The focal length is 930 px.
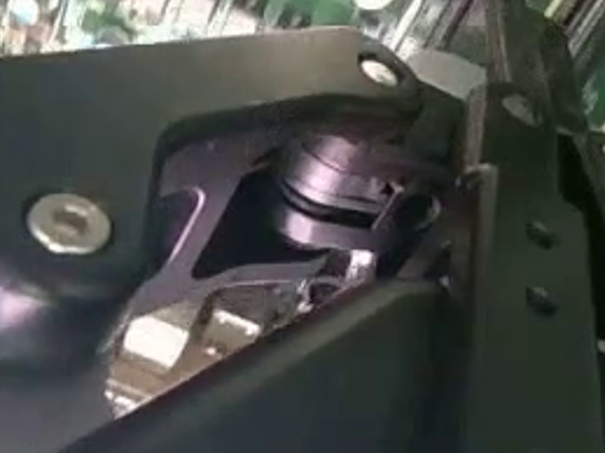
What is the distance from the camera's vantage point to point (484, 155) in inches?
4.38

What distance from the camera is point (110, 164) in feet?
0.280

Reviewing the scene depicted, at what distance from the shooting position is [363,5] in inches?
7.84

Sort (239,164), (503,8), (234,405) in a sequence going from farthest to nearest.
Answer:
(503,8), (239,164), (234,405)

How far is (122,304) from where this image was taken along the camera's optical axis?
0.254 feet

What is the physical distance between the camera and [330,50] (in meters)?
0.118

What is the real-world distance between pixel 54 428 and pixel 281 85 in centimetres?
4.6

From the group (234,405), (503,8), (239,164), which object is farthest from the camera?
(503,8)

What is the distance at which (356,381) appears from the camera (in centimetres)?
8.0

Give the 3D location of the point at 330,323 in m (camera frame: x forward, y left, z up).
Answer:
(0.086, -0.003, -0.009)

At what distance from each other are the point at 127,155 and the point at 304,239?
3.2cm

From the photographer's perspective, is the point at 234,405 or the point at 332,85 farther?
the point at 332,85

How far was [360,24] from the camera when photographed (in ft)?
0.665

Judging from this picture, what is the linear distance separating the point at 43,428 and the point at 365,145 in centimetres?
5.6

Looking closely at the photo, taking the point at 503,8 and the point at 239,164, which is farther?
the point at 503,8

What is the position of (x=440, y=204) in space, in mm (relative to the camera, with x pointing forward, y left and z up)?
(120, -18, 3)

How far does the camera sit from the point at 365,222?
11.9cm

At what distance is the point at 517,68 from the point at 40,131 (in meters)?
0.080

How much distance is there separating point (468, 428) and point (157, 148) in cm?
4.0

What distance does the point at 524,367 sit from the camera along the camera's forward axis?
0.255ft

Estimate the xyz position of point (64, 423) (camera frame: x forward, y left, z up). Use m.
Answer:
(0.077, 0.018, -0.015)
